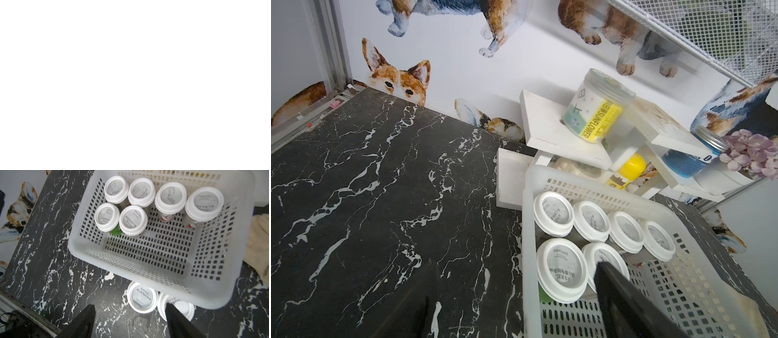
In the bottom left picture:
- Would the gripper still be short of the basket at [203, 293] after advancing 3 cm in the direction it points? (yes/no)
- yes
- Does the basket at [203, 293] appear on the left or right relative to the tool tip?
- right
